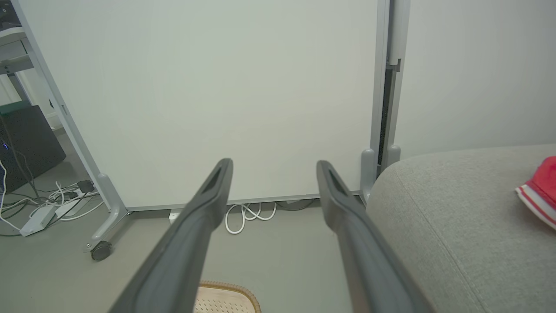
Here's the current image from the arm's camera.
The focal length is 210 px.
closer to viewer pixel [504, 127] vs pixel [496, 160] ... Pixel [496, 160]
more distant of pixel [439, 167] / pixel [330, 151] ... Pixel [330, 151]
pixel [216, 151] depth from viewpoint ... 70.6 centimeters
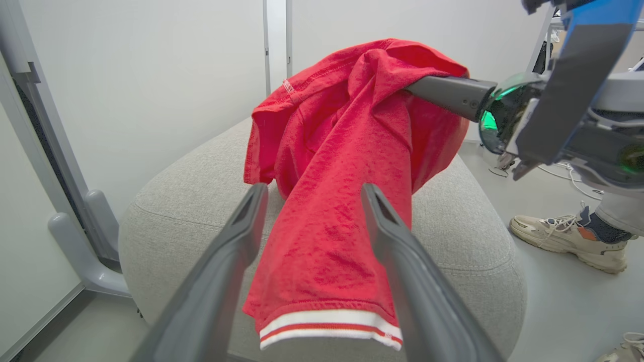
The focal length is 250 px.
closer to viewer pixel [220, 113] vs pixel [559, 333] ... Pixel [559, 333]
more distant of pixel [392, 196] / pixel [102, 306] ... Pixel [102, 306]
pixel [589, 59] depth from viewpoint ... 10.2 centimeters
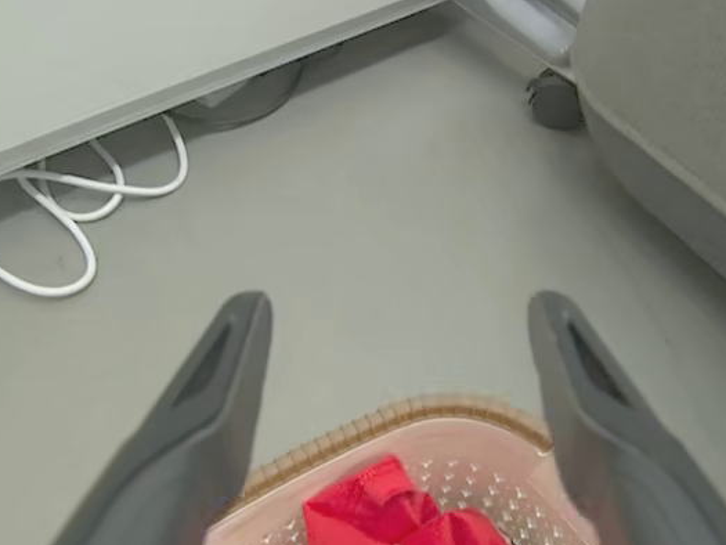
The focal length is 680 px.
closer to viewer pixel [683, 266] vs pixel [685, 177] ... Pixel [685, 177]
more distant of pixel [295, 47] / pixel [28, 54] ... Pixel [295, 47]
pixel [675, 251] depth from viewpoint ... 57.1 centimeters
